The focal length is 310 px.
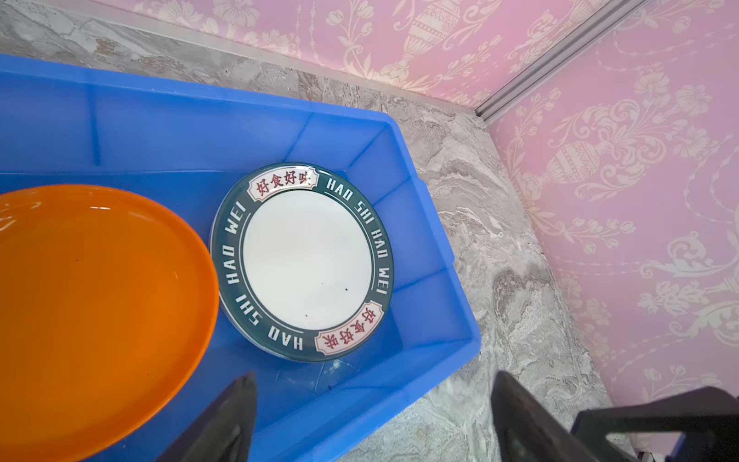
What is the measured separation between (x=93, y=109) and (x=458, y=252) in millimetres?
437

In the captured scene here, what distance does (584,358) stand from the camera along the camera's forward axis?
586mm

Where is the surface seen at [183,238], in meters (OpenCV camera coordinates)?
(-0.137, 0.004, 0.232)

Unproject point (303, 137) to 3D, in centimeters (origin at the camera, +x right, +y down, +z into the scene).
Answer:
(-6.5, -8.6, 29.9)

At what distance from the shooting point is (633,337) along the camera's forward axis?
0.599 metres

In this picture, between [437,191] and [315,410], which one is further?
[437,191]

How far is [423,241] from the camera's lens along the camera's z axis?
0.318m

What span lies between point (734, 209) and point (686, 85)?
0.205m

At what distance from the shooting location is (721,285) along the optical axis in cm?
50.2

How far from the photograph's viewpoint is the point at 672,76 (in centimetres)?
51.4

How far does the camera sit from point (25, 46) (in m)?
0.249

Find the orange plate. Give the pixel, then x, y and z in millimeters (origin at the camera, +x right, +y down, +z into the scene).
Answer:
(65, 318), at (-179, 48, 189)

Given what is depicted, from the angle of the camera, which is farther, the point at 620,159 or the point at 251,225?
the point at 620,159

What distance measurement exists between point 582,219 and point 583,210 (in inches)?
0.68

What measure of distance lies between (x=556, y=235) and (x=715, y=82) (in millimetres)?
341

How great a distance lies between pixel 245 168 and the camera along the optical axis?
1.014 feet

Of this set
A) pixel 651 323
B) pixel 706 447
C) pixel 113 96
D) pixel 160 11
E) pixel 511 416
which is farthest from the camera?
pixel 651 323

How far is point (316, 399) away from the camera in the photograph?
27.7 cm
